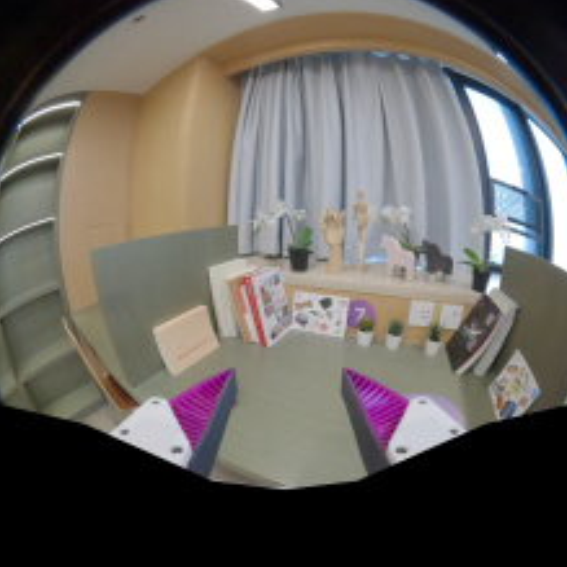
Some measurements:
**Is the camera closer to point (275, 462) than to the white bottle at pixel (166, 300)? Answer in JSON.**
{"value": null}

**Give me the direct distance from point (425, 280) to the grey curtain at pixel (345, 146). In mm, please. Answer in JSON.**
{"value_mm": 762}

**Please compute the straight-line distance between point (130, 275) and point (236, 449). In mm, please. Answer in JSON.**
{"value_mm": 486}

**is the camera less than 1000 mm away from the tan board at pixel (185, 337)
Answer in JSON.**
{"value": true}

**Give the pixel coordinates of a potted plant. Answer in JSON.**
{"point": [301, 247]}

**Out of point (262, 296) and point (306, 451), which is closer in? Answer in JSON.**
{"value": "point (306, 451)"}

